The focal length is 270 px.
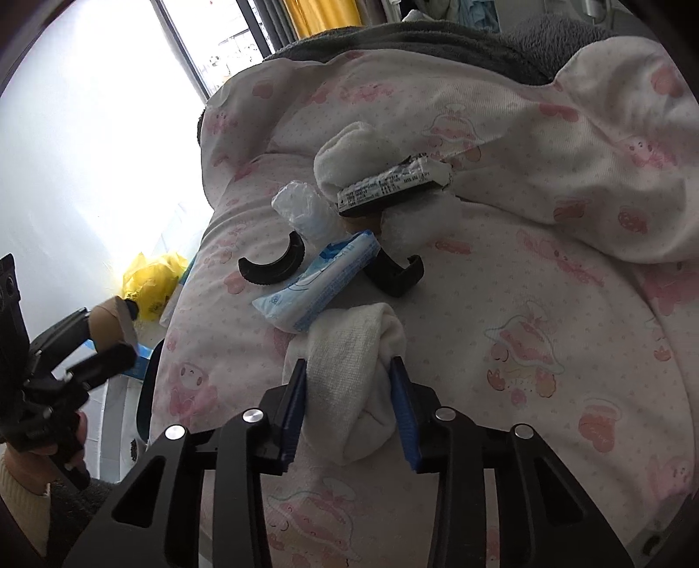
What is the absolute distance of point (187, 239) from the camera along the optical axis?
1.184m

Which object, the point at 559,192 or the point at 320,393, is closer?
the point at 320,393

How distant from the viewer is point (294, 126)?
29.6 cm

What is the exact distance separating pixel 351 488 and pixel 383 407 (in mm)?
47

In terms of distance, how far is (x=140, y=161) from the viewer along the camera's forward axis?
3.217 feet

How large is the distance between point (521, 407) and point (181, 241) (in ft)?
4.908

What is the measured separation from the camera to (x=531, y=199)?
171 millimetres

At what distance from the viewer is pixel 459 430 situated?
68 mm

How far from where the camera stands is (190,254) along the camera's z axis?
1093 mm

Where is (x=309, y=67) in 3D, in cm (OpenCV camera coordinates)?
(-5.1, -30.2, 25.8)

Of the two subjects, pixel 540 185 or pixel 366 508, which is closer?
pixel 366 508

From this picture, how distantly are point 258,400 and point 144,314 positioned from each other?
104.2 centimetres

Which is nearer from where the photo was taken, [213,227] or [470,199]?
[470,199]

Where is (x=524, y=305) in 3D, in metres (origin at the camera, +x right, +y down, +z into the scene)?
(0.106, 0.007, 0.137)

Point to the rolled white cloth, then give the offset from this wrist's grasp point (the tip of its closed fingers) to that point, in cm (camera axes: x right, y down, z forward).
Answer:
(354, 350), offset (0.1, -1.4, -2.0)

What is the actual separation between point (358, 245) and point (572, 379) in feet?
0.485

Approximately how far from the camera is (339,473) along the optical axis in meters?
0.111

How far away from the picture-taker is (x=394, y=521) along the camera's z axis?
9.1cm
